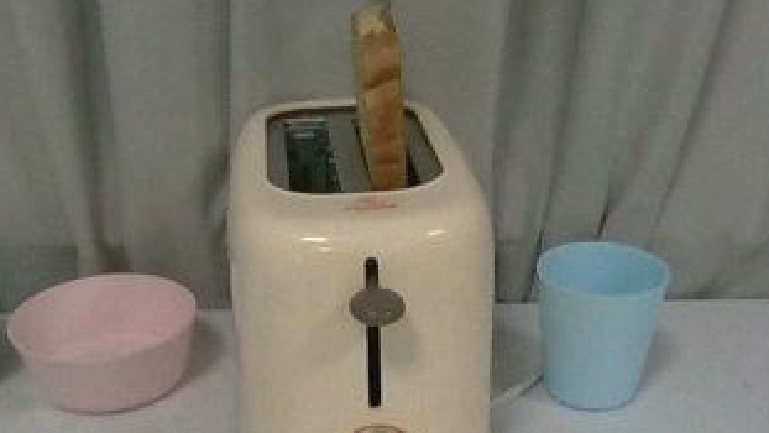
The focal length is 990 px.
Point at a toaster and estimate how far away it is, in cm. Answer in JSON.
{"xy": [362, 285], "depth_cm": 44.6}
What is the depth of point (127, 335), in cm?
67.2
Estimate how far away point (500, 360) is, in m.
0.654
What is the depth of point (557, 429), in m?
0.585
